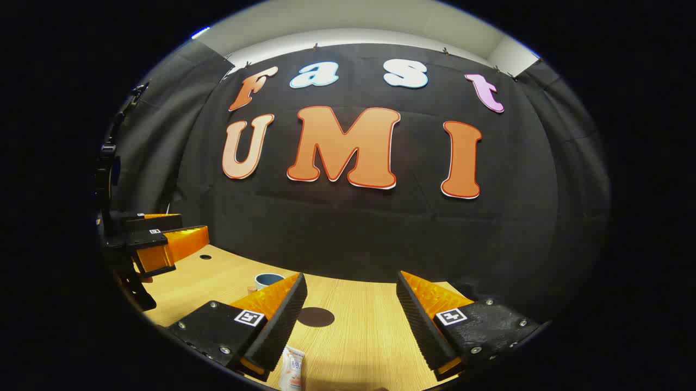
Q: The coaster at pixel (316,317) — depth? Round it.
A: Approximately 31 centimetres
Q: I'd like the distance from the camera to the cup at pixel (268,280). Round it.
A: Approximately 33 centimetres
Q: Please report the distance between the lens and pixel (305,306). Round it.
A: Approximately 36 centimetres
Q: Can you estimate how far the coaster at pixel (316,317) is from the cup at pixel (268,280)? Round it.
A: Approximately 15 centimetres
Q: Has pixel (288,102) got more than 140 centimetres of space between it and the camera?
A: No
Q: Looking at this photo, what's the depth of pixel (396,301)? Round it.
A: Approximately 41 centimetres
